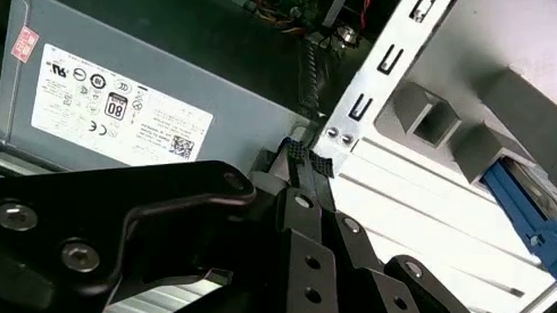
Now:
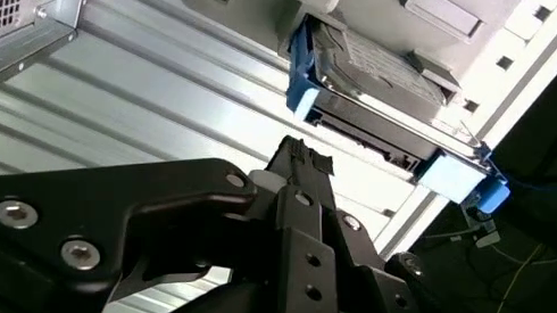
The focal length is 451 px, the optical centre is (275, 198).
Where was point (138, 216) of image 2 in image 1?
on the gripper
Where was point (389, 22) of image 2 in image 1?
hidden
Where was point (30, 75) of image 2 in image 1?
hidden
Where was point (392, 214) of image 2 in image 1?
[520, 294]
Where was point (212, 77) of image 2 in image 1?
[385, 187]
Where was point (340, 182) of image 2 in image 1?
[479, 271]
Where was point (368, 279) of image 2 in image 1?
on the gripper
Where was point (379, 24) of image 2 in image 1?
hidden
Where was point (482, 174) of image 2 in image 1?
out of view
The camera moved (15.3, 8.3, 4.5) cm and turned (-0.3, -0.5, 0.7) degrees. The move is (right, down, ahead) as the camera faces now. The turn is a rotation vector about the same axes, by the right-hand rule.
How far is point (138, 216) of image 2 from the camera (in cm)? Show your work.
Same point in image 1: it moves with the camera, so can't triangulate
Depth by eye ≈ 8.7 cm
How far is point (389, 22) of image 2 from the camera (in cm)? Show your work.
Same point in image 1: hidden, so can't triangulate
Depth by eye ≈ 32.1 cm
